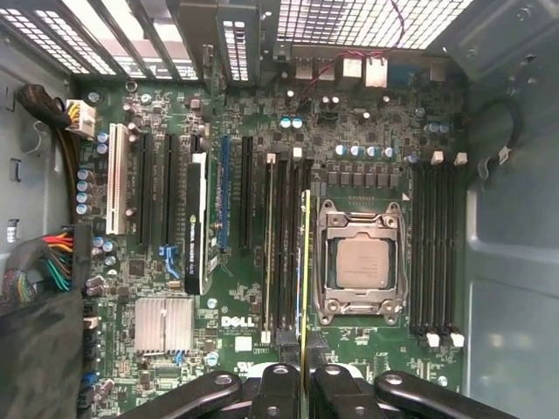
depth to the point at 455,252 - 11.5in.
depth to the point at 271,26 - 9.0in.
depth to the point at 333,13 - 8.3in.
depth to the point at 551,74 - 8.3in.
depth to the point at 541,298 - 8.5in.
